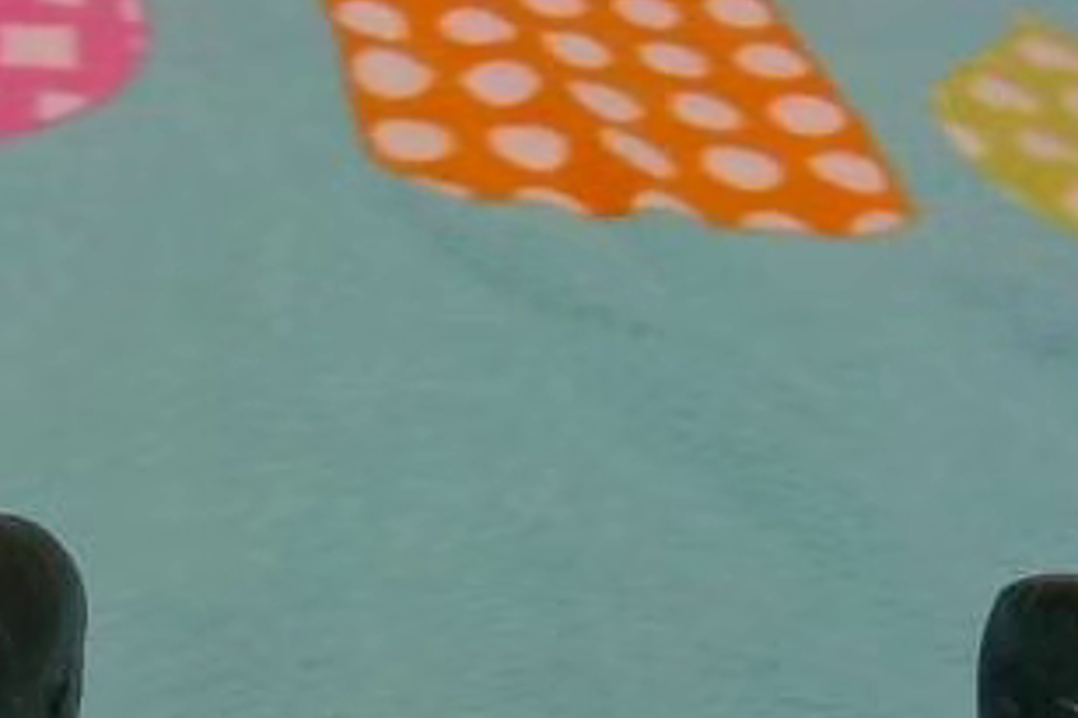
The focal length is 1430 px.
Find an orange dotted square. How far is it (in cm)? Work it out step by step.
Location: (596, 89)
Endpoints: (341, 55), (856, 114)
Size in the image = √((856 − 341)² + (114 − 55)²) = 518 px
Physical size ≈ 13.8 cm
Depth = focal length × physical size / size in the image = 1430 × 13.8 / 518 = 38.1 cm
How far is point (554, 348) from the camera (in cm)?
28.3
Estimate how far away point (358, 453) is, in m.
0.251
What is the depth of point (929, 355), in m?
0.307
